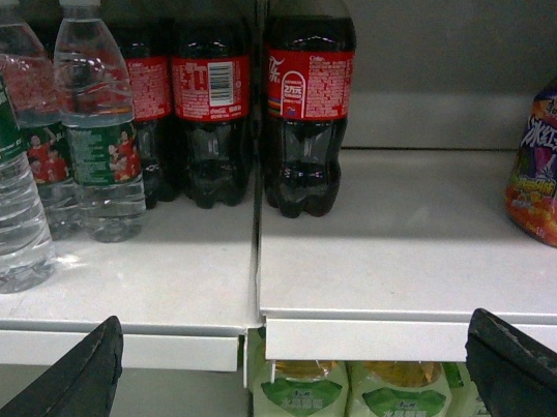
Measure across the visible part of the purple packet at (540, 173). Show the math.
Physical span ≈ 13.9 cm
Endpoints: (540, 91), (540, 241)
Span in the image = 241 − 91 = 150 px
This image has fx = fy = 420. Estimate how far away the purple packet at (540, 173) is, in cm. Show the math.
Depth = focal length × physical span ÷ span in the image = 420 × 13.9 ÷ 150 = 38.9 cm
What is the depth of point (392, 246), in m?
0.387
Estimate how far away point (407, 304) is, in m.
0.314
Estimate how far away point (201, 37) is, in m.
0.376
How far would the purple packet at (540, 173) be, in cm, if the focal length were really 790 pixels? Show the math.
Depth = focal length × physical span ÷ span in the image = 790 × 13.9 ÷ 150 = 73.2 cm
